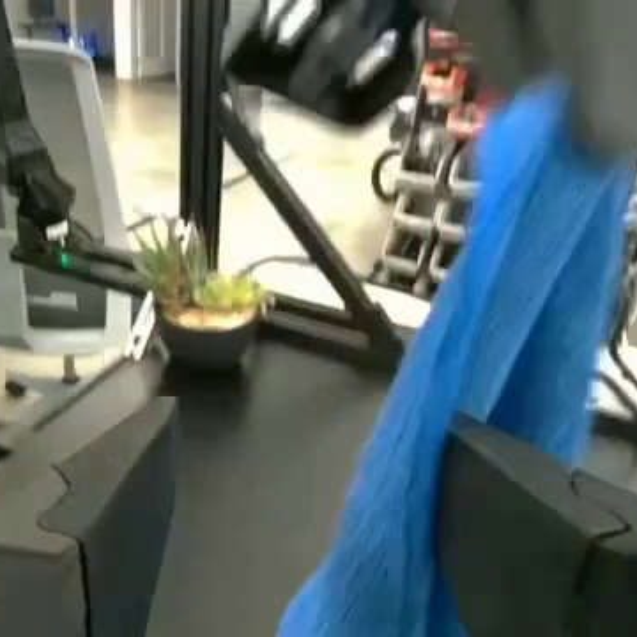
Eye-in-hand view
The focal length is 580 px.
Q: So is the hanging cloth at (471, 354) left of the fingers, or right of them? Format: JSON
A: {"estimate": "right"}
